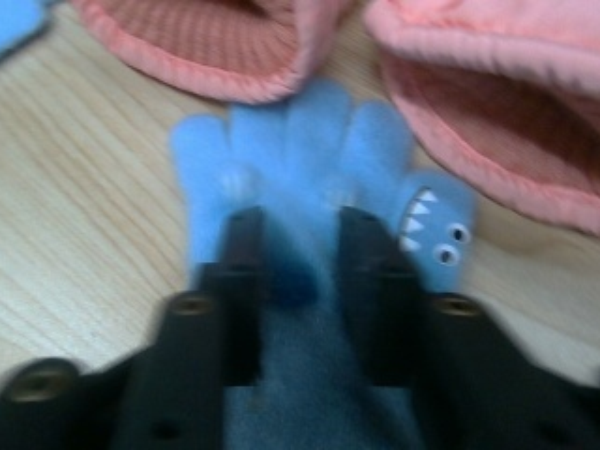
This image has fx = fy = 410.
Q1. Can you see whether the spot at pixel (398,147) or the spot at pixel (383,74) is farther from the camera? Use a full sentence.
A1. Of the pair the spot at pixel (398,147) and the spot at pixel (383,74), the one farther out is the spot at pixel (383,74).

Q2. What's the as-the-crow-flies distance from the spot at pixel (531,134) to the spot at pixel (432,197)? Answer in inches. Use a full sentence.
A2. The spot at pixel (531,134) and the spot at pixel (432,197) are 1.5 inches apart.

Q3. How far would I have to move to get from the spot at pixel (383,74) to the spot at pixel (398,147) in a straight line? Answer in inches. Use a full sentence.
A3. Measured point to point, the spot at pixel (383,74) and the spot at pixel (398,147) are 1.5 inches apart.

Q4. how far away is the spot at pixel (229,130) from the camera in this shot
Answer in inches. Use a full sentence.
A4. The camera sees the spot at pixel (229,130) at a depth of 4.6 inches.

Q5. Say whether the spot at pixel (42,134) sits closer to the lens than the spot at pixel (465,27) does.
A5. No.

